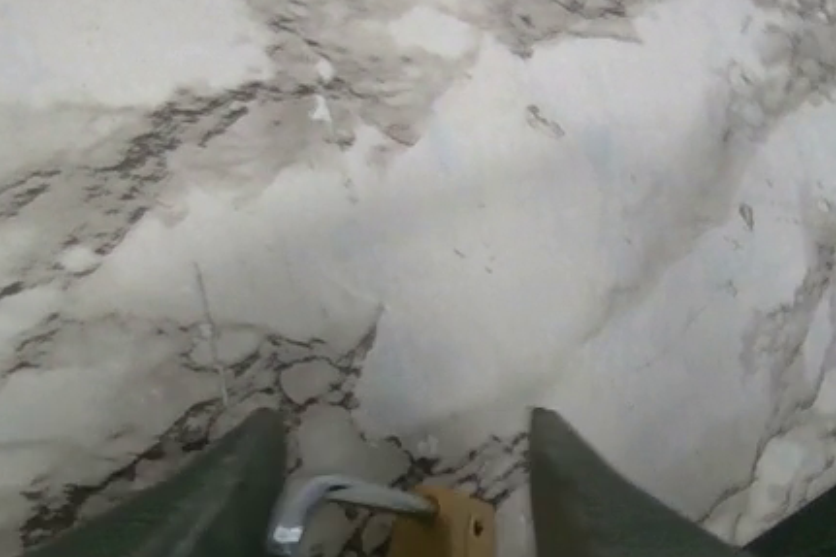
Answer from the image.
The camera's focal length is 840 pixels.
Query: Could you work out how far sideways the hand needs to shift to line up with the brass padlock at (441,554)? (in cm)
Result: right 0.6
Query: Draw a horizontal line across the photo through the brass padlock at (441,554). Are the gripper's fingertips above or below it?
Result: above
